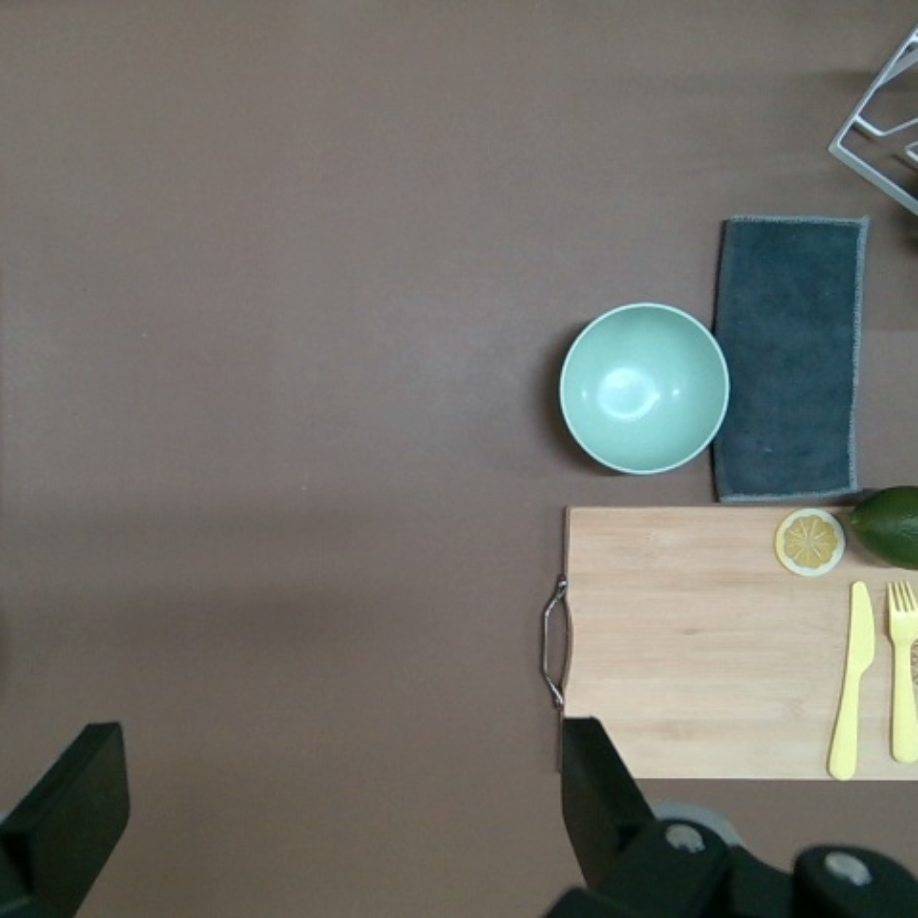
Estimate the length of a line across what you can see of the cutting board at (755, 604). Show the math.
Physical size ≈ 23.5 cm
Endpoints: (754, 776), (757, 507)
Size in pixels = √((757 - 754)² + (776 - 507)²) = 269 px
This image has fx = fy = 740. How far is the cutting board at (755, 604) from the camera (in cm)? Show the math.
Depth = focal length × physical size / size in pixels = 740 × 23.5 / 269 = 64.6 cm
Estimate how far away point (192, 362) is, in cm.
62.5
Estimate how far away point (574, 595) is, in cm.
62.8
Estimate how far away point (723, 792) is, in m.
0.642
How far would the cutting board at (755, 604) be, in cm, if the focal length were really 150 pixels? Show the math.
Depth = focal length × physical size / size in pixels = 150 × 23.5 / 269 = 13.1 cm
